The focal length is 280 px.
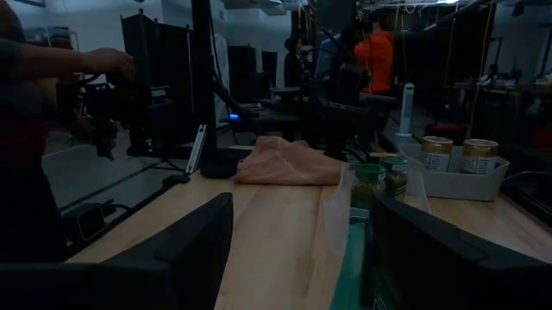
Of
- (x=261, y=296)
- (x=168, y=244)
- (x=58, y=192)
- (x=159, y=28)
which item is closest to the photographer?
(x=168, y=244)

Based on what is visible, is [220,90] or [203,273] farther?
[220,90]

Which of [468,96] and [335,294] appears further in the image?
[468,96]

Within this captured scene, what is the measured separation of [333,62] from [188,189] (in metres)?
0.44

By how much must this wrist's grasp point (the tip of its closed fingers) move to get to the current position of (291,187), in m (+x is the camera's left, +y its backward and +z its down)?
(-0.019, -0.529, 0.051)

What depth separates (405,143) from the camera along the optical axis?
0.68m

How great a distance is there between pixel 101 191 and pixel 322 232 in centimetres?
268.8

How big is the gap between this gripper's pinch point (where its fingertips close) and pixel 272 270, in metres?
0.29

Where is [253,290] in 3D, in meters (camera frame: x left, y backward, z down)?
(0.031, -0.338, 0.162)

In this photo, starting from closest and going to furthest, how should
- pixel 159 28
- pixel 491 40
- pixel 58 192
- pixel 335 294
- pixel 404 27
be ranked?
pixel 335 294 < pixel 58 192 < pixel 159 28 < pixel 491 40 < pixel 404 27

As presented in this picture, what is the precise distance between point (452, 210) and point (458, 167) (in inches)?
5.74

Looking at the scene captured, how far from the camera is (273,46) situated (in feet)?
16.84

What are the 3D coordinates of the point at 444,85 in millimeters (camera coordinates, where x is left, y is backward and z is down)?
(-2898, -4870, -1247)

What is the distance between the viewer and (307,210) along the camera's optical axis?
53.4cm

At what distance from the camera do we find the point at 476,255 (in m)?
0.06

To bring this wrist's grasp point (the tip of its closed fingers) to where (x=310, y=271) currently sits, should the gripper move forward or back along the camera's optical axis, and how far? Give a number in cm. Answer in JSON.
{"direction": "forward", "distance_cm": 26.1}

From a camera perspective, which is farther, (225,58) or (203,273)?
(225,58)

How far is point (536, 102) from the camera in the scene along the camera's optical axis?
8.987 ft

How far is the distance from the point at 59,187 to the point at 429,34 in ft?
18.95

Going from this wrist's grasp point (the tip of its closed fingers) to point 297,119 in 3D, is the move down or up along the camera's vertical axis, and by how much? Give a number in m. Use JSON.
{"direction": "up", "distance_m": 0.180}

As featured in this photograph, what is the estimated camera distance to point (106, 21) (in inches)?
170.02

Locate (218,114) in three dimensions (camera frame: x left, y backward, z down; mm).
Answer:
(177, -824, -126)

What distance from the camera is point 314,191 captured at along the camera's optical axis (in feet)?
2.02

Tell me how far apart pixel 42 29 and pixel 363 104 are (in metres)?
5.32

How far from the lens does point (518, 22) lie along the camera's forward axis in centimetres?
425.1

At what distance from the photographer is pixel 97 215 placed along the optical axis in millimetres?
440

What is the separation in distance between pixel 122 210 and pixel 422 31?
5720mm
